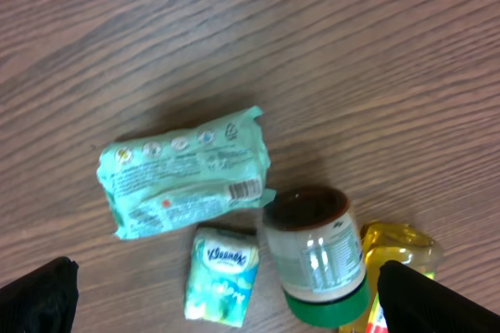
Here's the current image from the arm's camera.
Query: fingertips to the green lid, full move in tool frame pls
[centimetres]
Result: right 6.5 cm, down 11.2 cm and forward 7.6 cm
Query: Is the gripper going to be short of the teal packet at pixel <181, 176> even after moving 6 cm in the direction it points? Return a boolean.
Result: true
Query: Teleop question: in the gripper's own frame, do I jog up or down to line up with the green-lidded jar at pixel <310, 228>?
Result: down
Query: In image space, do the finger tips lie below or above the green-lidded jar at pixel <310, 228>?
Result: below
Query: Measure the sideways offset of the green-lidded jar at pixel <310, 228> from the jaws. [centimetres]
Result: right 4.8 cm
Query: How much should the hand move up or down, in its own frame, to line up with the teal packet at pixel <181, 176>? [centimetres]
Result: down 2.6 cm
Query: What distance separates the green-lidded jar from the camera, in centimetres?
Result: 19.3 cm
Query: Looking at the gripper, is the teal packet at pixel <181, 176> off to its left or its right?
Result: left
